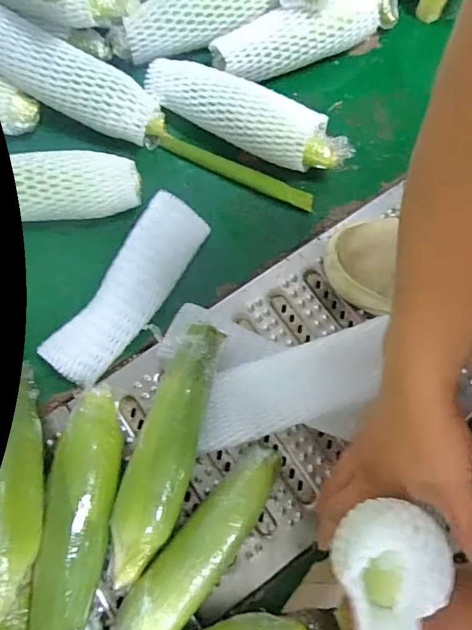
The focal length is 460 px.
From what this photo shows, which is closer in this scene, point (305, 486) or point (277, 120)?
point (305, 486)

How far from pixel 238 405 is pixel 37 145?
1.265 feet

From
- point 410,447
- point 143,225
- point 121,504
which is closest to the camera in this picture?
point 410,447

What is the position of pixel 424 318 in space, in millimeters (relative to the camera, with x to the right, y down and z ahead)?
(116, 2, 282)

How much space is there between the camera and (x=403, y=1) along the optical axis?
609 millimetres

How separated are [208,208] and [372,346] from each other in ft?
0.838

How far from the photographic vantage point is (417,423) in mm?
299

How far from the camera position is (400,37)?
600 mm

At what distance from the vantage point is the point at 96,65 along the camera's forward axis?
1.657ft

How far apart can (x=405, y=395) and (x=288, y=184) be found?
0.316m

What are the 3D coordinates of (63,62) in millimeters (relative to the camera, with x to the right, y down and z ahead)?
(-188, -275, 499)

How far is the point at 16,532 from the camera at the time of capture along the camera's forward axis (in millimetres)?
346

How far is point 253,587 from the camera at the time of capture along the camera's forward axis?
0.428 metres

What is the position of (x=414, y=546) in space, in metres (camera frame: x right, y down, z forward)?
(0.090, 0.116, 0.230)

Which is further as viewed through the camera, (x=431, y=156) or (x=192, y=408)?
(x=192, y=408)

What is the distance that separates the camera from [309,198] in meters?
0.522

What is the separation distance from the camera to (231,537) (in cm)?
38.7

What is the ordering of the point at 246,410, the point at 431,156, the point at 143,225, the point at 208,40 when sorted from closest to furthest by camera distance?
the point at 431,156
the point at 246,410
the point at 143,225
the point at 208,40

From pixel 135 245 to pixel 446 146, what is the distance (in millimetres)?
317

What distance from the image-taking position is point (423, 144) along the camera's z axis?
0.846 ft

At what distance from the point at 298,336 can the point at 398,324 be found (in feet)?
0.668

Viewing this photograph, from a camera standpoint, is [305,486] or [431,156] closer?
[431,156]

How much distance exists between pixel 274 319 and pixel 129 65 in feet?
1.253
